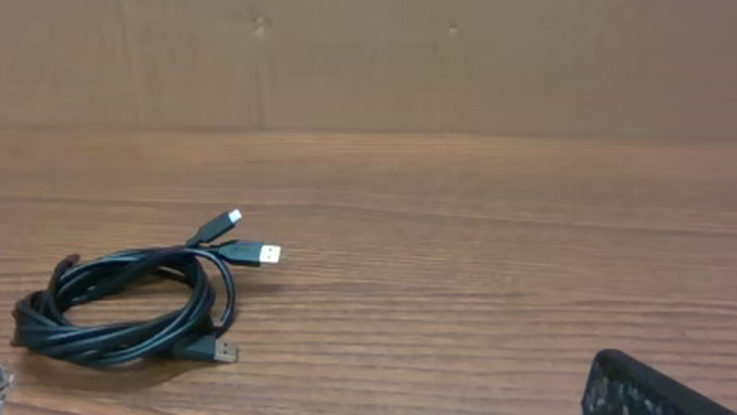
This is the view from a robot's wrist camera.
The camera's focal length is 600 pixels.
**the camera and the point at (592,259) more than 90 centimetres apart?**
No.

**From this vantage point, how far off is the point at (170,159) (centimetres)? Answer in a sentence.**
From where the picture was taken, the point at (170,159) is about 57.9 centimetres away.

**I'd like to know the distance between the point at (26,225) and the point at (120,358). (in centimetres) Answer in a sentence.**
The actual distance between the point at (26,225) and the point at (120,358) is close to 22.8 centimetres.

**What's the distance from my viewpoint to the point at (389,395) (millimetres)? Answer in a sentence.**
Measured from the camera, the point at (389,395) is 330 millimetres away.

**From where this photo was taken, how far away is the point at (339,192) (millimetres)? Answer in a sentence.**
From where the picture was taken, the point at (339,192) is about 518 millimetres away.

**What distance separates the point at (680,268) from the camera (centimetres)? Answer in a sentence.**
Along the camera's viewing axis, the point at (680,268) is 42.7 centimetres out.

